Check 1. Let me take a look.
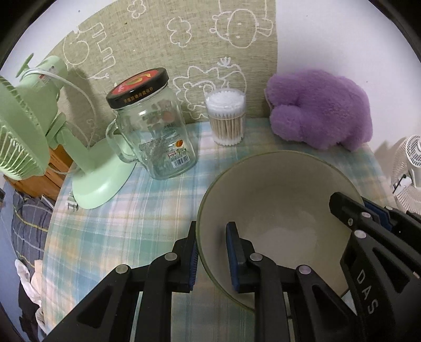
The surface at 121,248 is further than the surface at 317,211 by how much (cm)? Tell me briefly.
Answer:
by 5.8 cm
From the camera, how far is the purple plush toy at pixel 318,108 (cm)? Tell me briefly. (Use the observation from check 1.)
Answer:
17.8 cm or so.
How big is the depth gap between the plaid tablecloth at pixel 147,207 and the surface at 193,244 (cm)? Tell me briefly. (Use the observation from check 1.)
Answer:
by 11.9 cm
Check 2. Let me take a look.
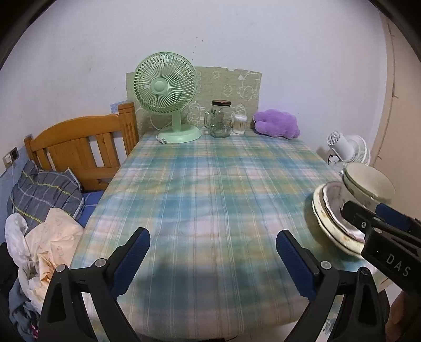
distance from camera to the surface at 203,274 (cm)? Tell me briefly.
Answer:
Somewhere near 20.1 cm.
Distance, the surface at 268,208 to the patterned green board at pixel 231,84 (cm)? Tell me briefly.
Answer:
About 55.3 cm.
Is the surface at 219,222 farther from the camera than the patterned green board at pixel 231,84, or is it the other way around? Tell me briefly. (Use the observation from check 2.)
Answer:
Looks like the patterned green board at pixel 231,84.
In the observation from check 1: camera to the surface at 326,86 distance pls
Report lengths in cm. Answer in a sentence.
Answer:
It's about 15.9 cm away.
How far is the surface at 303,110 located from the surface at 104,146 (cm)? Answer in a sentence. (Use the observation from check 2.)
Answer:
I'd say 102.2 cm.
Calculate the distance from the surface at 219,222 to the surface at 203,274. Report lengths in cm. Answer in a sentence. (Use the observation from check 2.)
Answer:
That's roughly 10.2 cm.
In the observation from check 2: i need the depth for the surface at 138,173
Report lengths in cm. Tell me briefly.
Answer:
Estimated at 39.3 cm.
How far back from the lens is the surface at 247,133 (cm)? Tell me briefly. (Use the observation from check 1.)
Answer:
Depth: 25.9 cm.
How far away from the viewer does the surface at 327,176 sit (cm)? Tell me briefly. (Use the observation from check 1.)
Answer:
Somewhere near 11.0 cm.
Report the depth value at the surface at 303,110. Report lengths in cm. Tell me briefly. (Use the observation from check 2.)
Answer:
Depth: 67.0 cm.
